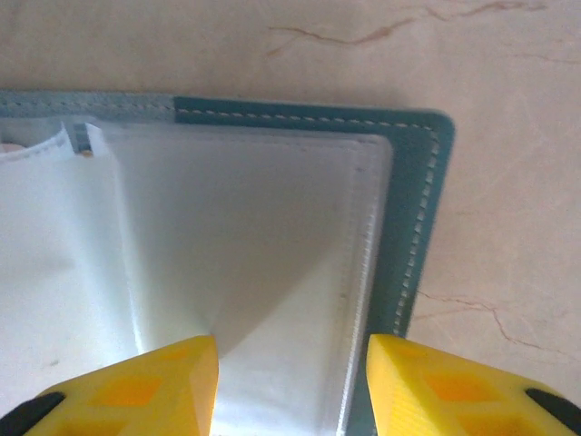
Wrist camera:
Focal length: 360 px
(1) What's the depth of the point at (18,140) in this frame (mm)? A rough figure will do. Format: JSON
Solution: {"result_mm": 81}
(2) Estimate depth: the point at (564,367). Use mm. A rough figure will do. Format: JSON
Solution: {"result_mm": 124}
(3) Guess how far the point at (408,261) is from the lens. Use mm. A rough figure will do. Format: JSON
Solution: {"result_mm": 90}
